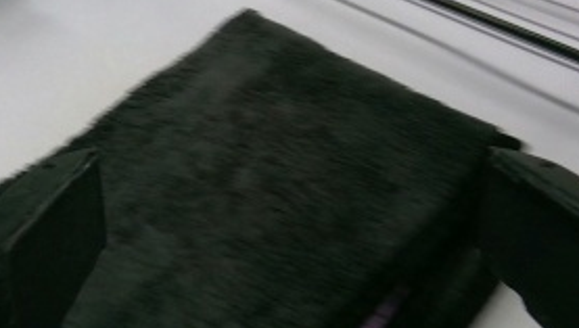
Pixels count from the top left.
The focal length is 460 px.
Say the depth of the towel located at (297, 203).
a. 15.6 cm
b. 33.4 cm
a
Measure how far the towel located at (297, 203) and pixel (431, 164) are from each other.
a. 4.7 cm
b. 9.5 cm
a
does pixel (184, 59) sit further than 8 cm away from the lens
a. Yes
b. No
a
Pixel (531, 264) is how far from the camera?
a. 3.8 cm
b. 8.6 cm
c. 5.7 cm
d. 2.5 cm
b
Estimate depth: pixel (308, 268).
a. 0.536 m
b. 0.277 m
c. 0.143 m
c
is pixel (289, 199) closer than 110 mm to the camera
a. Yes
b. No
b
